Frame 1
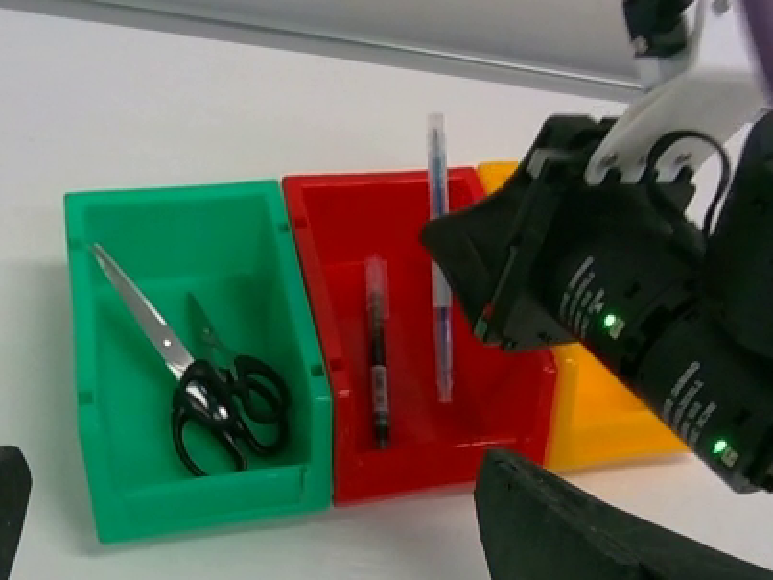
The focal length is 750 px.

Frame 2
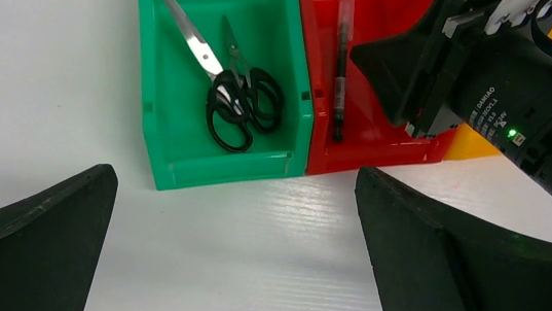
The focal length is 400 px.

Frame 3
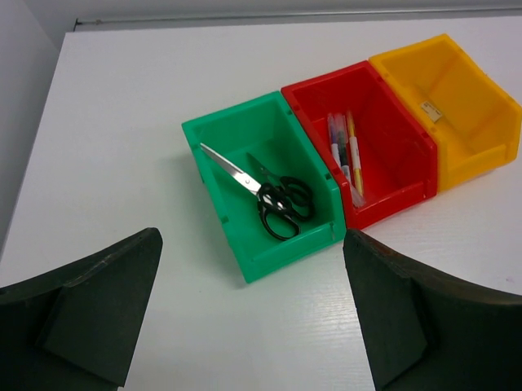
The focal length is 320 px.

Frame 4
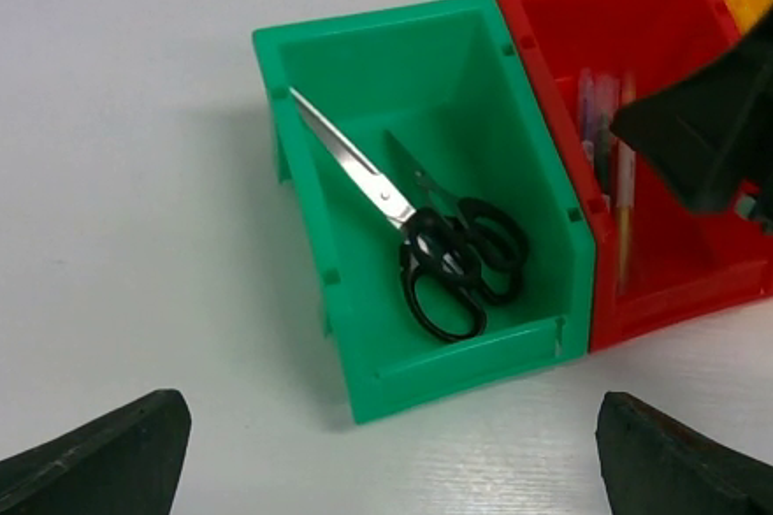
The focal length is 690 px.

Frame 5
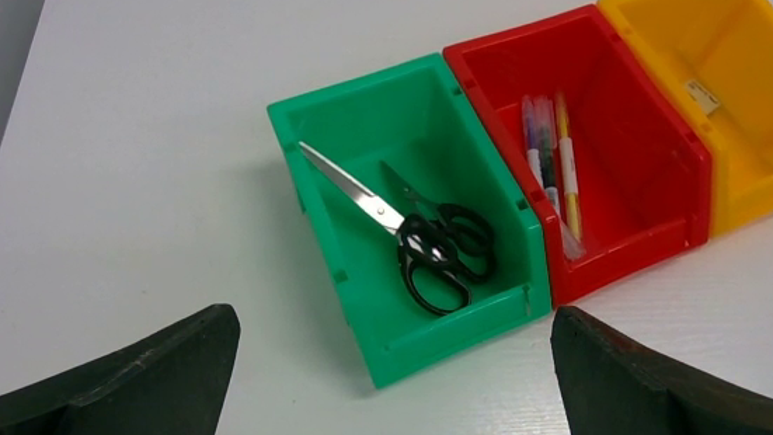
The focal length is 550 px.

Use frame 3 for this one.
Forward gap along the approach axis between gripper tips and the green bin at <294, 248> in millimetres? 81 mm
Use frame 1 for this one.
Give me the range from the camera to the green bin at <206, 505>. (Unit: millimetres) 361 mm
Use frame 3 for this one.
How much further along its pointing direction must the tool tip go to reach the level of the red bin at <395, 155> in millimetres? 195 mm
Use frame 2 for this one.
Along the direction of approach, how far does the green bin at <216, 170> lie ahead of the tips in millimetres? 91 mm
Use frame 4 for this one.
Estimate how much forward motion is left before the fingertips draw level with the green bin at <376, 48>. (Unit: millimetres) 222 mm
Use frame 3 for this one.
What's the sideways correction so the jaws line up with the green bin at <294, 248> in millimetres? 36 mm to the right
